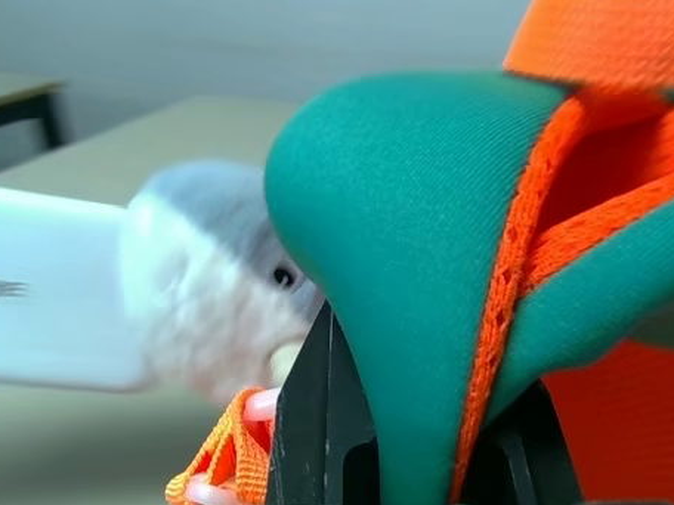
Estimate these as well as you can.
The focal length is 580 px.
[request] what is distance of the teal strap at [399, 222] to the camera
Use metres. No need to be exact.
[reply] 0.07 metres
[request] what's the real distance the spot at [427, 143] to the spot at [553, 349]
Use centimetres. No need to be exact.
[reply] 3 centimetres
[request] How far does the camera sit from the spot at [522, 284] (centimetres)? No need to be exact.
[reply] 7 centimetres
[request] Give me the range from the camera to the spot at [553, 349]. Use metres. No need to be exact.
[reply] 0.07 metres
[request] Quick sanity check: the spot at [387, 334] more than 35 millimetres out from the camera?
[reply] yes
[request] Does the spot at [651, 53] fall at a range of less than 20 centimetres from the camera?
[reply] yes
